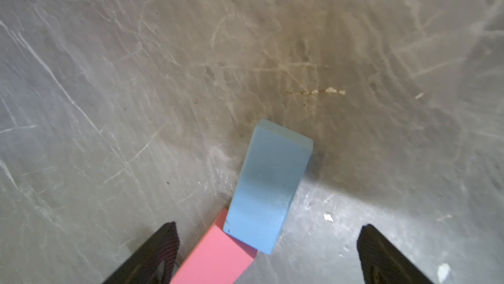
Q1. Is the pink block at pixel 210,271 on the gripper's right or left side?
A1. left

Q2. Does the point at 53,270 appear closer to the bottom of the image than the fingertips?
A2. yes

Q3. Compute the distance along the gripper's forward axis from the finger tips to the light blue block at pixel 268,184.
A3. 1.8 cm

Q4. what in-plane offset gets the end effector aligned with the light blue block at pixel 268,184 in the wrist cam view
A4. 0.3 cm to the right; 1.1 cm up

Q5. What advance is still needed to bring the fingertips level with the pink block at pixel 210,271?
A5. 1.1 cm

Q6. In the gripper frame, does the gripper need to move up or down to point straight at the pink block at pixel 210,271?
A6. down

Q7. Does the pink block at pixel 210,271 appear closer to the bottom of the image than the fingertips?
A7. yes

